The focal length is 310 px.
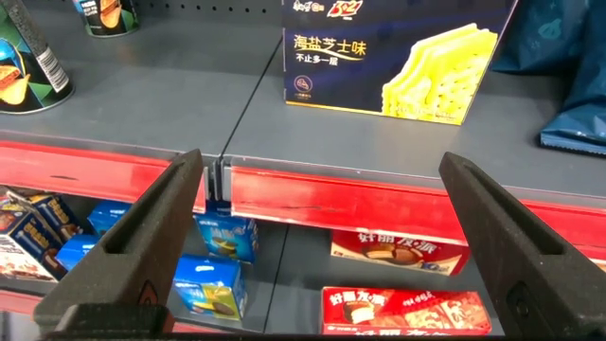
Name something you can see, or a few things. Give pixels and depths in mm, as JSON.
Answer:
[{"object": "dark blue box", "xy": [398, 57], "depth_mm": 250}]

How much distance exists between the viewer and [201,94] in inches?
12.48

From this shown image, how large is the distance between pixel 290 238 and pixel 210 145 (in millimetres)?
443

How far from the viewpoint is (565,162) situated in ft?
0.79

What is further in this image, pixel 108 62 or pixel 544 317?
pixel 108 62

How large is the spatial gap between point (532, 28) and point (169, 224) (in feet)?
1.29

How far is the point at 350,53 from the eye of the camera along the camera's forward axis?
256 mm

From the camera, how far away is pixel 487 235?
0.298 feet

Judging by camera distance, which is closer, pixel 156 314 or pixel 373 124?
pixel 156 314

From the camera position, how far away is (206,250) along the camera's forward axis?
0.62 meters

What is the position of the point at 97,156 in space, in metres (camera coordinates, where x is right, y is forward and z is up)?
(-0.169, 0.252, 0.011)

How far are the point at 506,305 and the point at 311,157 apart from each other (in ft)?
0.57

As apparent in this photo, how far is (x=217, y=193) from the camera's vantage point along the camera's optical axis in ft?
0.83

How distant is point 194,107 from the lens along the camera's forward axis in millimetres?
299

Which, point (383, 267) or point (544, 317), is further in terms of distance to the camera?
point (383, 267)

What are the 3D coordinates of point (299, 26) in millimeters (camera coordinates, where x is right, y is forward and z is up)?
(-2, 251, 118)

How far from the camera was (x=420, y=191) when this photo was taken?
0.742 ft

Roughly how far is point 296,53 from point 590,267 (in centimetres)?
24.2
